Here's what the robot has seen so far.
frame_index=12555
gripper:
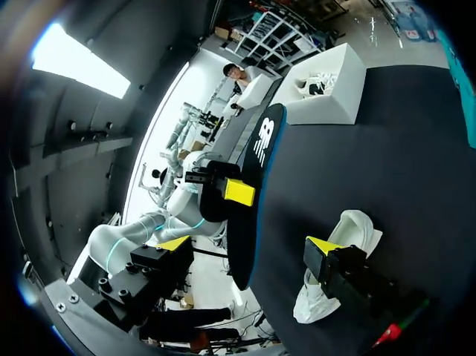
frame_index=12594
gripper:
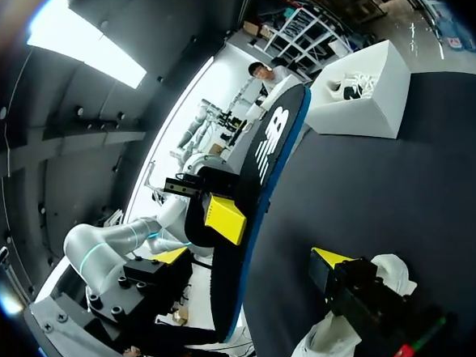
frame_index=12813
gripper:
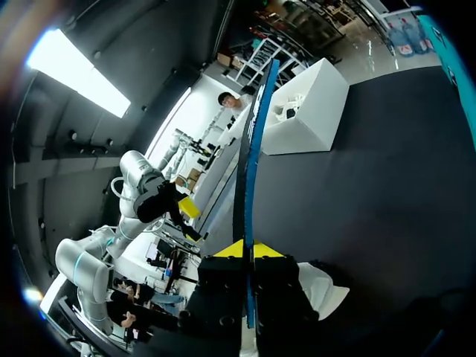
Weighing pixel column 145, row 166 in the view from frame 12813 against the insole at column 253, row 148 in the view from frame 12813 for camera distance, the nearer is the insole at column 253, row 148 in the view from frame 12813.
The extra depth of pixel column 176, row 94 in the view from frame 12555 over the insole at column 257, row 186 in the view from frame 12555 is 11.5 feet.
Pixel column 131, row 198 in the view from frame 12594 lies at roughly 14.9 feet from the camera.
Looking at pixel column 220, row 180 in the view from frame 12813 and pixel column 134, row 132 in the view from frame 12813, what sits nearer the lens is pixel column 220, row 180 in the view from frame 12813.
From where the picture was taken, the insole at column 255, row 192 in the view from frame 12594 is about 0.4 feet away.
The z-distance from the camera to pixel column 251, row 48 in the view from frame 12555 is 10.9 feet.
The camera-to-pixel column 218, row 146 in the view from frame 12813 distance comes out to 12.2 feet.
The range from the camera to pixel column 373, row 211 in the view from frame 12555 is 0.9 feet.
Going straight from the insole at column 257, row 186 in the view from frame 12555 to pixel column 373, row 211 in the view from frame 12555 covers 1.0 feet.
